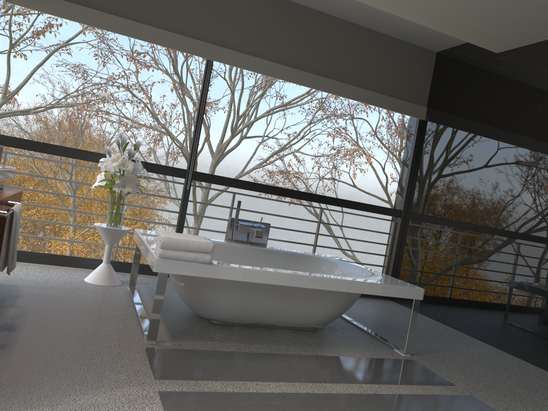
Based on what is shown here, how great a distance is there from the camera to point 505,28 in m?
4.15

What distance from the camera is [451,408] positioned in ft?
8.56

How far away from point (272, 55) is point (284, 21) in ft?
1.27

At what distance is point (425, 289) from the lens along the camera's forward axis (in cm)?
515

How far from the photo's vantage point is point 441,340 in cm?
414

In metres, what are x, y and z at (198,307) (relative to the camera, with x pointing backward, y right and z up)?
(-3.31, -0.53, -0.75)

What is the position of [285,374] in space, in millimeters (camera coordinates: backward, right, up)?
(-2672, 65, -977)

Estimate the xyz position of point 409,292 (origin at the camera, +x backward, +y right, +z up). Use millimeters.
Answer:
(-3418, 973, -664)

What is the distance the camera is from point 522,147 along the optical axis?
14.1 feet

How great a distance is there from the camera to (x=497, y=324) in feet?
13.9

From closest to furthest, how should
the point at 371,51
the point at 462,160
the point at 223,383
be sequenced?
the point at 223,383 → the point at 462,160 → the point at 371,51

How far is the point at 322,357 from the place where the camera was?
3.08 metres

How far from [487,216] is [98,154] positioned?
12.2 feet

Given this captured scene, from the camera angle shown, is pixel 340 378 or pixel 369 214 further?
pixel 369 214

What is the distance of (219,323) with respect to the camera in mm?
3407

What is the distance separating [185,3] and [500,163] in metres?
3.36

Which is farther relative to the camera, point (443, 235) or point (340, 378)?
point (443, 235)

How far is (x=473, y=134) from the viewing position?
487 cm

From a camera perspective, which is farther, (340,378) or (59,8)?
(59,8)

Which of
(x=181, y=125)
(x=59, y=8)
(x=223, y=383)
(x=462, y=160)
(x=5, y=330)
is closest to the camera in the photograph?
(x=223, y=383)

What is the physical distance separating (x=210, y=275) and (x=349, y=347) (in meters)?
1.23

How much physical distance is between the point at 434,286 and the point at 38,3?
4.64 metres

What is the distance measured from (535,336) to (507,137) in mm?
1800
